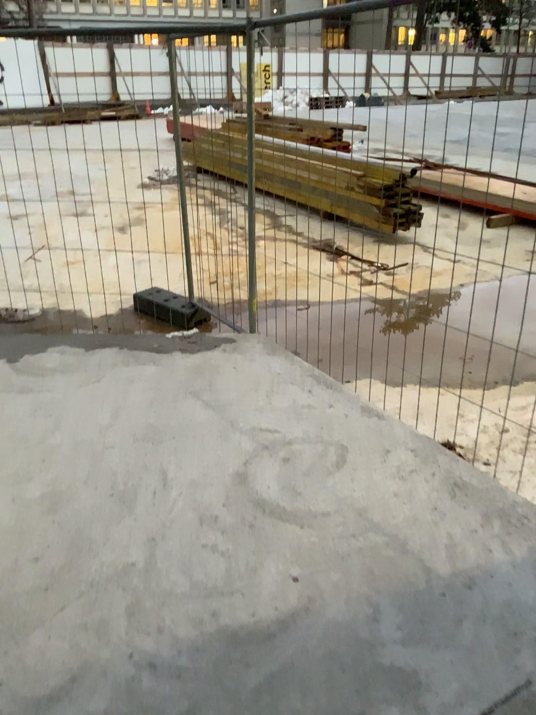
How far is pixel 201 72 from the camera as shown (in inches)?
134

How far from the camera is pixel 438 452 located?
243 cm

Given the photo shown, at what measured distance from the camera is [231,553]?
195 centimetres

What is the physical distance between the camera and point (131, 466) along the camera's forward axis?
245 centimetres

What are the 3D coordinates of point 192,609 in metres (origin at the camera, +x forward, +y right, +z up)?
(1.74, -0.22, -0.76)

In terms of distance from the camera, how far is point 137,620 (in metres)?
1.72

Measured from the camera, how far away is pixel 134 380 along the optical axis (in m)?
3.24

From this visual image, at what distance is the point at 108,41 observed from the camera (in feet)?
10.3

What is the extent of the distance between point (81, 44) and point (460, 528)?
298 centimetres

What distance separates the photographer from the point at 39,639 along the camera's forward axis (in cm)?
167

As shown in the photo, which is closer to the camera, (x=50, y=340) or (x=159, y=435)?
(x=159, y=435)

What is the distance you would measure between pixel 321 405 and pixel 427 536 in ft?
3.32

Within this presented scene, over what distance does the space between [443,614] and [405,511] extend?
1.51ft

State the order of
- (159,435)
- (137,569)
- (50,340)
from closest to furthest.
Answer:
(137,569), (159,435), (50,340)

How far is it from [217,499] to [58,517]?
0.58m

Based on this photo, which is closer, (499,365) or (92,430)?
(92,430)

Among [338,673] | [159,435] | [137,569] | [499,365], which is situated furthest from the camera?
[499,365]

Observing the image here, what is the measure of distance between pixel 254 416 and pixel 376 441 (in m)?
0.60

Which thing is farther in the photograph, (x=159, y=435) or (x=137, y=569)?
(x=159, y=435)

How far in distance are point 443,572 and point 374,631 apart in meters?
0.32

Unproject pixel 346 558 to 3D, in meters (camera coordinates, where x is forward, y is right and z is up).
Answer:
(1.90, 0.25, -0.67)

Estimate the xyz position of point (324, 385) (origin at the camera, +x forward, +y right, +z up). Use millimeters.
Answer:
(3084, 297, -186)

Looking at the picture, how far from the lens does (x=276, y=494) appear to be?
2.23 m
